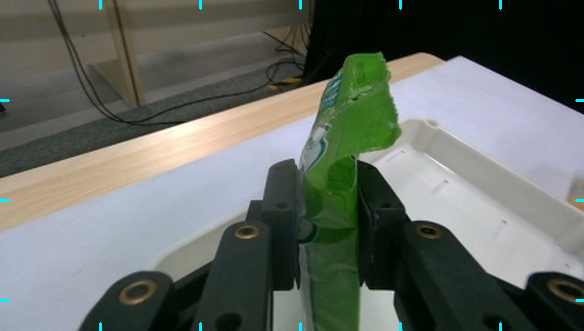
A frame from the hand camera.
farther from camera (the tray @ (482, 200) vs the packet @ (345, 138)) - The tray
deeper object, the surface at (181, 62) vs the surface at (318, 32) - The surface at (181, 62)
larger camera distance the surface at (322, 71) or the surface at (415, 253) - The surface at (322, 71)
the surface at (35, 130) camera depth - 1.173 metres
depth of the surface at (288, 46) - 2.100 metres
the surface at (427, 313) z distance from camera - 0.065 metres
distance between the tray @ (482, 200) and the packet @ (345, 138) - 0.292 metres
